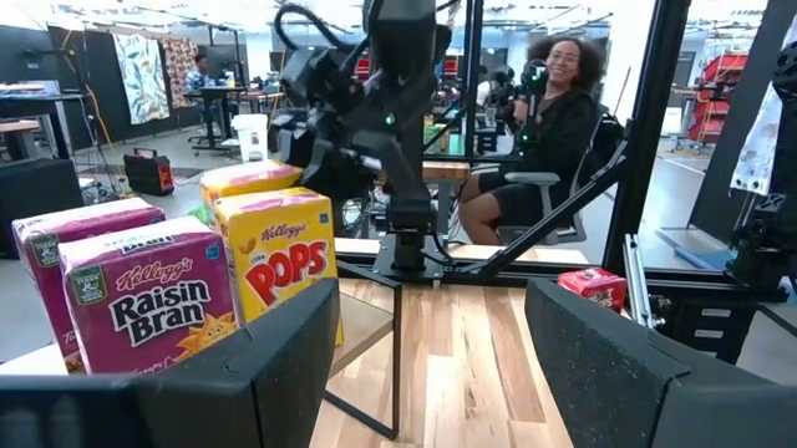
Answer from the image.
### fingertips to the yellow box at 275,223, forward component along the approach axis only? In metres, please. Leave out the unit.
0.161

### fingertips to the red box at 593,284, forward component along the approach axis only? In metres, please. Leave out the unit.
0.339

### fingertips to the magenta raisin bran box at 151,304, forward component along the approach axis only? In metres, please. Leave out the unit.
0.087

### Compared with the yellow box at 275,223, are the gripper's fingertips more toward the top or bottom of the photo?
Bottom.

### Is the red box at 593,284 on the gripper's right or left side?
right

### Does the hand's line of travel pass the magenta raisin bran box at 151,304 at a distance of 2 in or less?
No.

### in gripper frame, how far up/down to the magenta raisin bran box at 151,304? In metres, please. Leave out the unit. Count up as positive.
-0.055

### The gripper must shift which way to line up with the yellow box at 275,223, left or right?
left

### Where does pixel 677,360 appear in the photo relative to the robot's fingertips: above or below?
Below.

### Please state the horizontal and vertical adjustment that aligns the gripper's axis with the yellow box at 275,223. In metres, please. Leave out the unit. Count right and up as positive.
-0.095, -0.035

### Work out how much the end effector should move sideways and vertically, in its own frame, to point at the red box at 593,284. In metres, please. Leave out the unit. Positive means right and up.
0.222, -0.175

